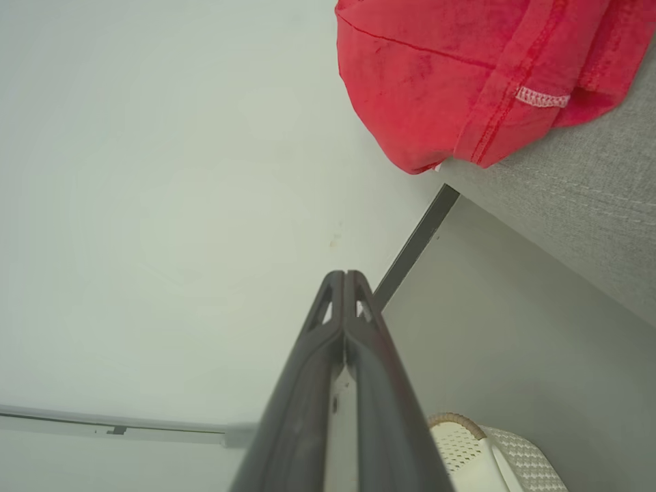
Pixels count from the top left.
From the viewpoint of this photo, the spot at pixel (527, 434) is 43.3 cm away.
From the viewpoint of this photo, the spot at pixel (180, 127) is 54.9 cm away.
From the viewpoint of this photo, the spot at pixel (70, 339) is 70.2 cm away.
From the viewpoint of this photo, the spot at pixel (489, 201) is 27.5 cm away.
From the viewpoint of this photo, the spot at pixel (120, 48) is 48.7 cm away.
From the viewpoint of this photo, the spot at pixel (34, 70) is 47.9 cm away.
